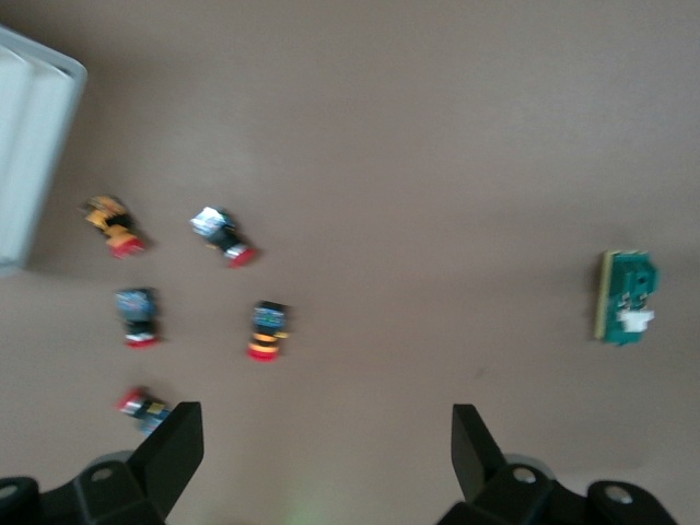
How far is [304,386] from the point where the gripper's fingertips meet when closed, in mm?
462

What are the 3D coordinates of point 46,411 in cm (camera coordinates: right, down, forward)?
(-45.3, 21.3, 62.0)

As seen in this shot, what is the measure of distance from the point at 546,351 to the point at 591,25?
1.384ft

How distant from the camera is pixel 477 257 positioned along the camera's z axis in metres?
0.569

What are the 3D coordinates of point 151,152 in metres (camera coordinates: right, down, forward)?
(-0.259, -0.147, 0.541)

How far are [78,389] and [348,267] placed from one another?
43.5cm

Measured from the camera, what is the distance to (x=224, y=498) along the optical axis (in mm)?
650

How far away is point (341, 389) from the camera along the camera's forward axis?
610 millimetres

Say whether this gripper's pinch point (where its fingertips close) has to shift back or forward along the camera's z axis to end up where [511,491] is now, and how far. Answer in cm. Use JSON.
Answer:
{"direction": "back", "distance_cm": 6.6}

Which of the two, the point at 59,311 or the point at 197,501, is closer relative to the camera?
the point at 59,311

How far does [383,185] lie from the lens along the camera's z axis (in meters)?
0.549

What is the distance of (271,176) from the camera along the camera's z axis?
54.7 centimetres

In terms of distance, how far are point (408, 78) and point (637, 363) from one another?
509 mm

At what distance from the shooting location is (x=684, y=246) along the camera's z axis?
566mm

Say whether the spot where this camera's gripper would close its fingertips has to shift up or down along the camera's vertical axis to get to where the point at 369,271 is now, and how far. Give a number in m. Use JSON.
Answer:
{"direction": "up", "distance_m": 0.056}

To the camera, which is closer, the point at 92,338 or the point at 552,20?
the point at 552,20

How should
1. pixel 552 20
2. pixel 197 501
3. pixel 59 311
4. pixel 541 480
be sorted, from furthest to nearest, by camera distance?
pixel 197 501 → pixel 59 311 → pixel 552 20 → pixel 541 480

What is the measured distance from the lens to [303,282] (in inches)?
22.71

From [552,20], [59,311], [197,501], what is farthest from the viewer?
[197,501]

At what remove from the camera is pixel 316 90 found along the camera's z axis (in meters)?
0.525

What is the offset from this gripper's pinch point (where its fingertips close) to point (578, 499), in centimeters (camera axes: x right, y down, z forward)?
(6.5, -0.5, -6.1)

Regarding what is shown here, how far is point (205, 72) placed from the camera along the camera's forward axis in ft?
1.708

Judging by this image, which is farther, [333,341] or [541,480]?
[333,341]

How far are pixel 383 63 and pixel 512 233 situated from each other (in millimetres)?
273

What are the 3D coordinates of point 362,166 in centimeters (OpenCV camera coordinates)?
(1.2, -12.9, 54.4)

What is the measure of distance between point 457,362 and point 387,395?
0.364 feet

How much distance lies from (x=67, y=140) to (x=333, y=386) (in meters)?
0.480
